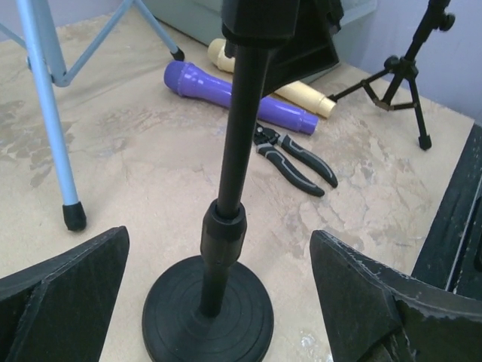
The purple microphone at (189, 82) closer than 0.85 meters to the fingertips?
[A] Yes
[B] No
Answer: A
